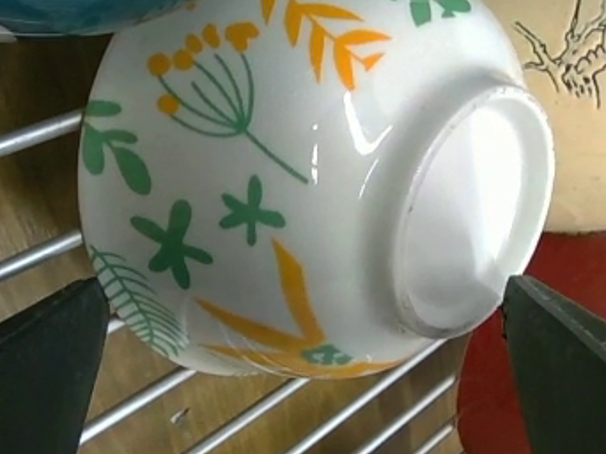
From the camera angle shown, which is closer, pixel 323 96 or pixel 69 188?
pixel 323 96

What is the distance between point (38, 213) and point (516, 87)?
0.404 feet

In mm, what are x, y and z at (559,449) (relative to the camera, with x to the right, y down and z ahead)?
(41, 36, 112)

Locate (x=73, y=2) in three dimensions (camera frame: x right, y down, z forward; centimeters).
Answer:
(-2.8, -2.7, 8.4)

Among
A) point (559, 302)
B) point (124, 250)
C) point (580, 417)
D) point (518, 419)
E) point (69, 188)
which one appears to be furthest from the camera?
point (518, 419)

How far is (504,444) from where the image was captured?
0.263 m

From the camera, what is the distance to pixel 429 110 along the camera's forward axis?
0.412 feet

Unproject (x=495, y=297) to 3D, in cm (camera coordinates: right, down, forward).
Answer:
(4.4, 1.6, 15.8)

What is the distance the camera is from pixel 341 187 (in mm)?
123

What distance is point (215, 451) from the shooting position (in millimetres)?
252

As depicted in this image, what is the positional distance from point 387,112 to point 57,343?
0.072 meters

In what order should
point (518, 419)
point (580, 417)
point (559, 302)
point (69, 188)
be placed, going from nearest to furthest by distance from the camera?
point (580, 417) < point (559, 302) < point (69, 188) < point (518, 419)

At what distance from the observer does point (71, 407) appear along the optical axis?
0.132 m

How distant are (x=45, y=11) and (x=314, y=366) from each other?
91 mm

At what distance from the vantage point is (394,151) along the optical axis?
0.124 meters

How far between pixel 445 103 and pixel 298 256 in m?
0.039

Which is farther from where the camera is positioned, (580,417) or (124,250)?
(124,250)

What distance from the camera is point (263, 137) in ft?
0.401

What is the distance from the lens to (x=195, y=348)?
157mm

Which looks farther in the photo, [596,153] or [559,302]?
[596,153]

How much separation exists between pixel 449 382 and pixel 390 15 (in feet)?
0.816

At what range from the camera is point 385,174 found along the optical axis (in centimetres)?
12.4

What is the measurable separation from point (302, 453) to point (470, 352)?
0.265 feet
